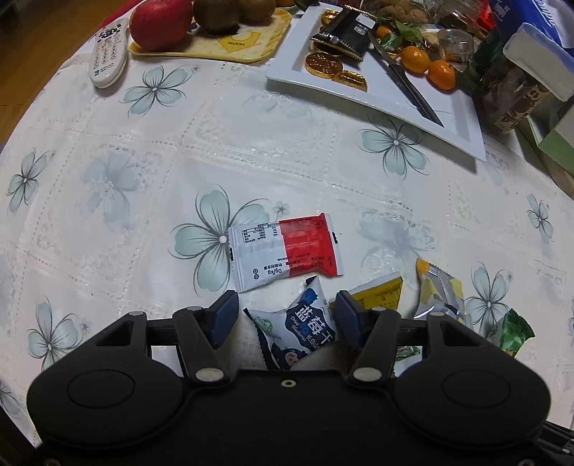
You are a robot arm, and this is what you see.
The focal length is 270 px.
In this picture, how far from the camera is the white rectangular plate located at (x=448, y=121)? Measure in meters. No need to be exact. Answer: 0.26
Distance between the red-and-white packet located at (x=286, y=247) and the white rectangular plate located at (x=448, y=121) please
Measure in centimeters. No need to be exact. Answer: 25
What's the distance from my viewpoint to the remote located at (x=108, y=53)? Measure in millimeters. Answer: 208
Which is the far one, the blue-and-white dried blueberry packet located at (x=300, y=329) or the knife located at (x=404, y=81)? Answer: knife
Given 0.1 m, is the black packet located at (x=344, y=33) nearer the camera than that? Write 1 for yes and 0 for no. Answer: 0
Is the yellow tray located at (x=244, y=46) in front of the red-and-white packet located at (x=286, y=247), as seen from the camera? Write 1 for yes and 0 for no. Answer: 0
